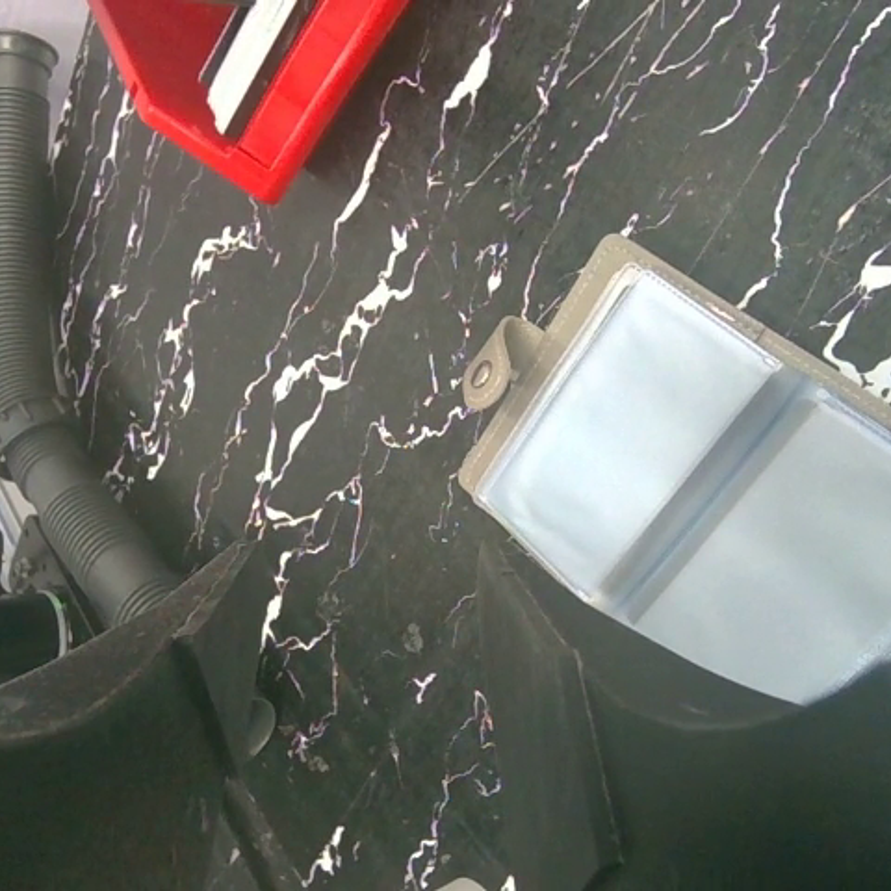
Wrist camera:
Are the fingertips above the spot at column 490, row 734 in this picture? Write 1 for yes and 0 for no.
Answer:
1
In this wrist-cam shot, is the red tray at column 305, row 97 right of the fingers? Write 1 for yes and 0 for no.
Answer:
0
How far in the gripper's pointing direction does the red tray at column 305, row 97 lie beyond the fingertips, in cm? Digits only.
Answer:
25.1
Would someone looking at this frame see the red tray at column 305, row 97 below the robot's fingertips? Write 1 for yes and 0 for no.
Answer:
0
